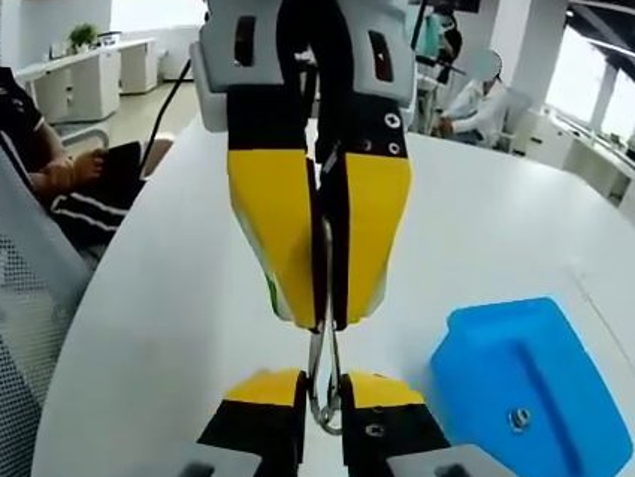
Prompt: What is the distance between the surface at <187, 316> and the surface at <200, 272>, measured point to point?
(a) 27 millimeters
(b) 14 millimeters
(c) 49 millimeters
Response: (c)

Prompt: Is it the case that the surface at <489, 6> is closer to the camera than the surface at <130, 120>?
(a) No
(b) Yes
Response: (a)

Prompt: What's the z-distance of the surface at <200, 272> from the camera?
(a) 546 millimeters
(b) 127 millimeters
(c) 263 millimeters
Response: (c)

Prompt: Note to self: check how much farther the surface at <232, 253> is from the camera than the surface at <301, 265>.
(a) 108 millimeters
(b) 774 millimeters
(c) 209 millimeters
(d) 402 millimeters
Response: (c)

